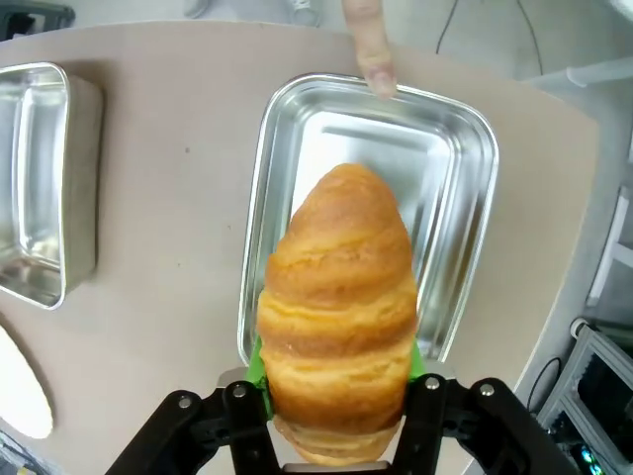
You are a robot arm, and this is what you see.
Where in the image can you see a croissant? (x=338, y=312)
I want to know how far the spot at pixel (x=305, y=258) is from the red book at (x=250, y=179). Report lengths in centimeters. can't see any red book
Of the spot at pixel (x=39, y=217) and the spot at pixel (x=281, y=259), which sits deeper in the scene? the spot at pixel (x=39, y=217)
